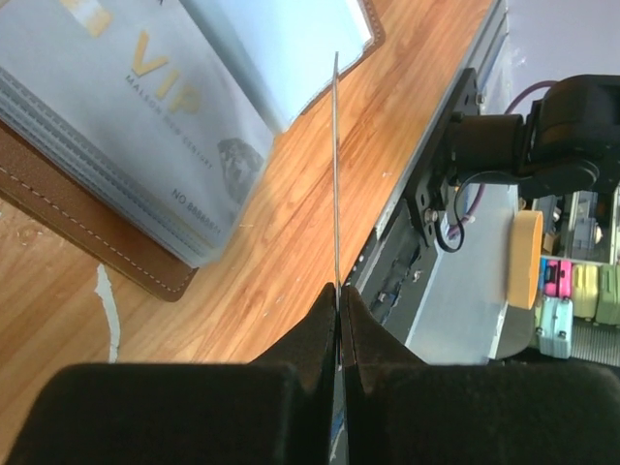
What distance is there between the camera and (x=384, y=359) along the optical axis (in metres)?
0.079

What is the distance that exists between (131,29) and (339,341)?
100 mm

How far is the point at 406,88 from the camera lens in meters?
0.306

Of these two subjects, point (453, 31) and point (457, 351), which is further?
point (457, 351)

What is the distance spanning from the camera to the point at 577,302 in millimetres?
3652

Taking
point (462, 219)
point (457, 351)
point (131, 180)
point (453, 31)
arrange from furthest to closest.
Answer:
point (457, 351)
point (462, 219)
point (453, 31)
point (131, 180)

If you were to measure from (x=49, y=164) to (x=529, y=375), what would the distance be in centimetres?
12.2

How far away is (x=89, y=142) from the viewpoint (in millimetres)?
112

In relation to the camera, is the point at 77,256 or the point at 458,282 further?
the point at 458,282

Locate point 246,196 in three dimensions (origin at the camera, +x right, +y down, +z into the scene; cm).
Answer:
(-2.4, -1.4, 16.2)

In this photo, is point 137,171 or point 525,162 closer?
point 137,171

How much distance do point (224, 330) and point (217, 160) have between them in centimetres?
7.3

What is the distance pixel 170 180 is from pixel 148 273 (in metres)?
0.033

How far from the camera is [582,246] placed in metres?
3.861

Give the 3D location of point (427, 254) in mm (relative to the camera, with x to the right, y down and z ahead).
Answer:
(106, 20, 370)

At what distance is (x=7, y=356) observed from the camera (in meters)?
0.116

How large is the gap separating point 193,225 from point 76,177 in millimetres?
37

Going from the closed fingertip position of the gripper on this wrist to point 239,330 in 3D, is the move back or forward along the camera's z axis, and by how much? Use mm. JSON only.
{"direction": "forward", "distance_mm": 39}

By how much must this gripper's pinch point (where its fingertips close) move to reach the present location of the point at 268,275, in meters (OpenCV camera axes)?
(-0.030, 0.000, 0.051)

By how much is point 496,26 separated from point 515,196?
35.0 centimetres

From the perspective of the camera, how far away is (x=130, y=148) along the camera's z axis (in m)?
0.122

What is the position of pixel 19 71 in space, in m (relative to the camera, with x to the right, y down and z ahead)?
(-0.065, -0.036, 0.099)

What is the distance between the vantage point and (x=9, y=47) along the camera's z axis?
0.097 meters

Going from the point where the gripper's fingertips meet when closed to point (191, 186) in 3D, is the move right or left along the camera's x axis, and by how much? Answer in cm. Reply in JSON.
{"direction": "left", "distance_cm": 5.0}

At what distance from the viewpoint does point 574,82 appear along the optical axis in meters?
0.303

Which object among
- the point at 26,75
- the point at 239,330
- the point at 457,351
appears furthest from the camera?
the point at 457,351

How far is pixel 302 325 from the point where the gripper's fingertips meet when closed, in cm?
5.0
